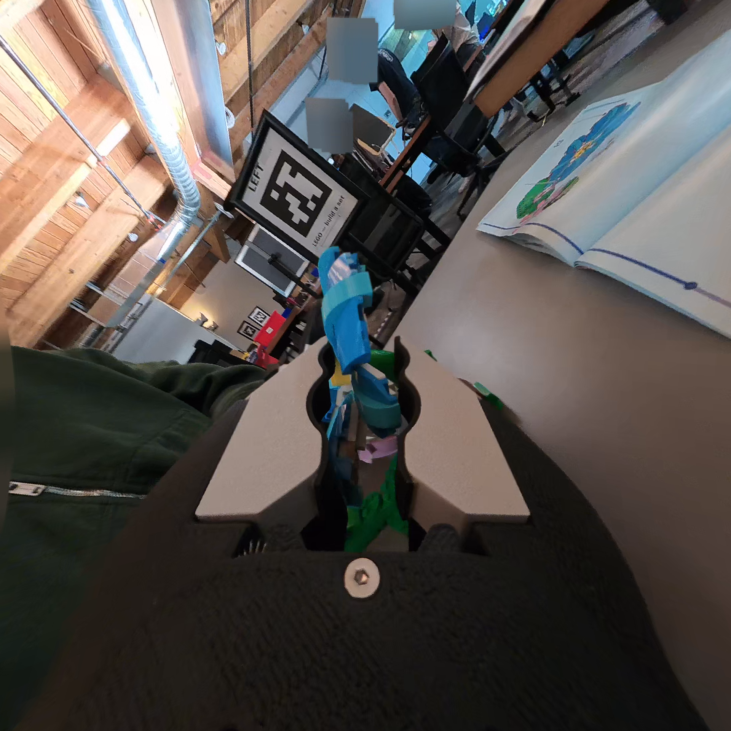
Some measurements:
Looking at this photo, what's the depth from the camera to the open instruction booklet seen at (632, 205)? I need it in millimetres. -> Roughly 159mm.
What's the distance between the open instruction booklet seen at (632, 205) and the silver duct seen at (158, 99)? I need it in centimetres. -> Looks like 380.4cm.
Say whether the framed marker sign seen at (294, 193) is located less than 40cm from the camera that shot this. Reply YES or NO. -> NO
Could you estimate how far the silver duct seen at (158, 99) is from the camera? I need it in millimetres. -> 2617mm, roughly.
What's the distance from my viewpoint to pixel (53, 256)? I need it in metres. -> Somewhere near 3.748m.
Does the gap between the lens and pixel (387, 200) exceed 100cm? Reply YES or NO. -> YES
